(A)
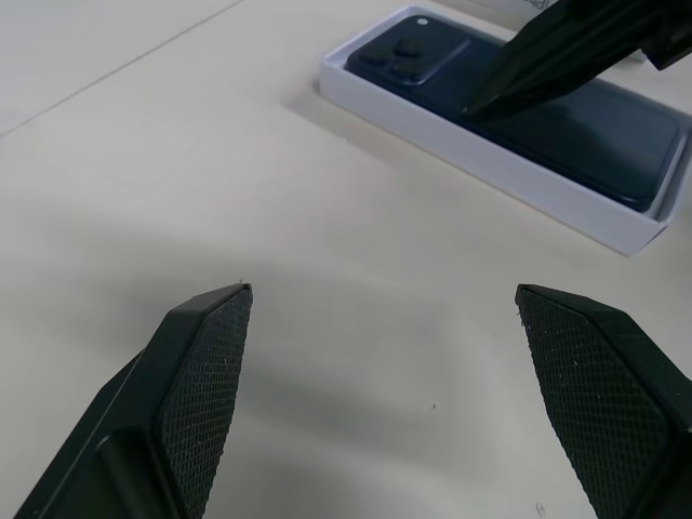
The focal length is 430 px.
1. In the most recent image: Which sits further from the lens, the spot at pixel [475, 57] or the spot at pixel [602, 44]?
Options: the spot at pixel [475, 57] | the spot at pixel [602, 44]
the spot at pixel [475, 57]
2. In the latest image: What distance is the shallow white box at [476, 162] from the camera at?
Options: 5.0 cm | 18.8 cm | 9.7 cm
18.8 cm
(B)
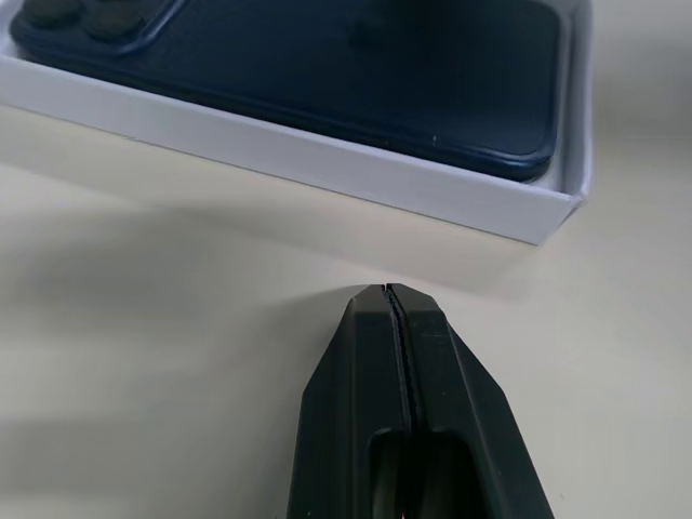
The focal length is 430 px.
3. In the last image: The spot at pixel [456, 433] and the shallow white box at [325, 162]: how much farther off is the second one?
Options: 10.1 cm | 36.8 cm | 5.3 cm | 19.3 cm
5.3 cm
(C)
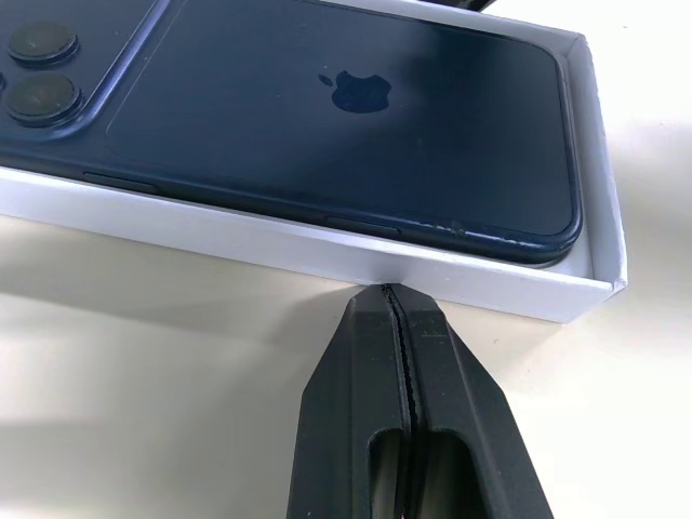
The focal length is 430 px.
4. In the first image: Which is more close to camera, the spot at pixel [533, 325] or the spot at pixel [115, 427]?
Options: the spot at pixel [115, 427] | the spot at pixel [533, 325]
the spot at pixel [115, 427]
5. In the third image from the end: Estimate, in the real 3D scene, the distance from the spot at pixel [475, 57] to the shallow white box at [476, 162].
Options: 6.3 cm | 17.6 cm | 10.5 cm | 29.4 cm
6.3 cm
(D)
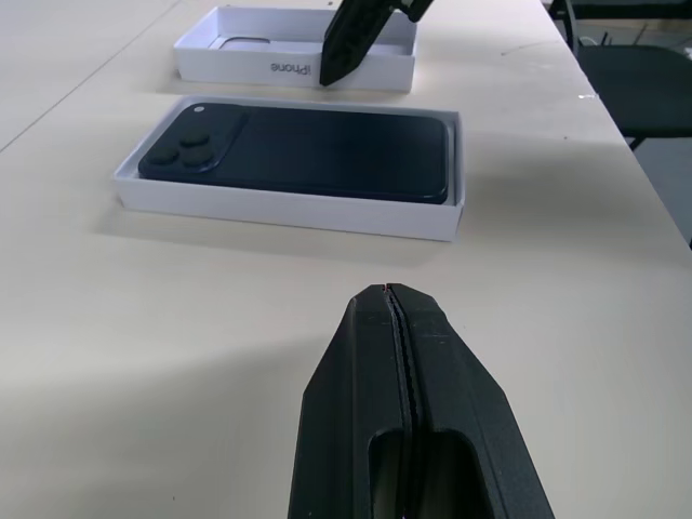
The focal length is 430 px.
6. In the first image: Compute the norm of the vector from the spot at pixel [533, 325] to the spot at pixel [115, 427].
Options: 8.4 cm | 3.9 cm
8.4 cm
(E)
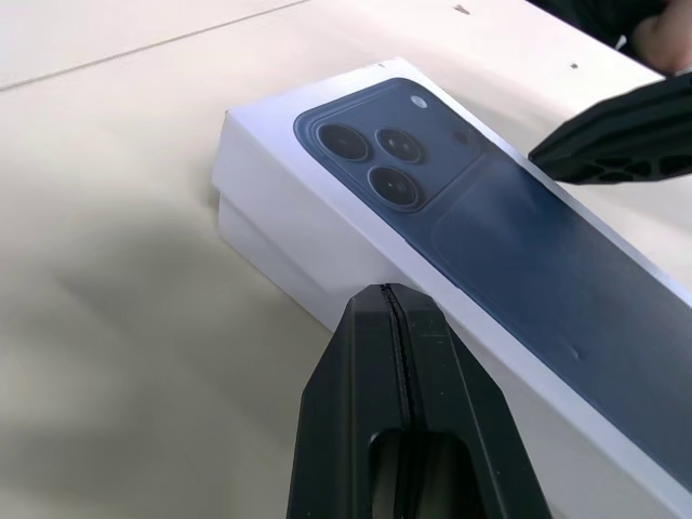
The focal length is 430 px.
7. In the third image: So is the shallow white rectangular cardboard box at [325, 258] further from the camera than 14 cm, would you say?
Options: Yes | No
No
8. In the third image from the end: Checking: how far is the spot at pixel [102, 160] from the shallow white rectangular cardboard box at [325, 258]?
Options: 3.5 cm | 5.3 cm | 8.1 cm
5.3 cm
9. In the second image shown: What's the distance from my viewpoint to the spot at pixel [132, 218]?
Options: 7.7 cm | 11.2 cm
11.2 cm
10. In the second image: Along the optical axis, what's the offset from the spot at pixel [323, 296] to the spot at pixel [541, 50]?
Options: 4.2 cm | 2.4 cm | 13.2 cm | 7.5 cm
2.4 cm
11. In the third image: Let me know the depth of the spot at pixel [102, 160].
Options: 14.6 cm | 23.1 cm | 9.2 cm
9.2 cm
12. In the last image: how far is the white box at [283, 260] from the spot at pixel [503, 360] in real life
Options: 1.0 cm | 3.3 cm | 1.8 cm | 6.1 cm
6.1 cm
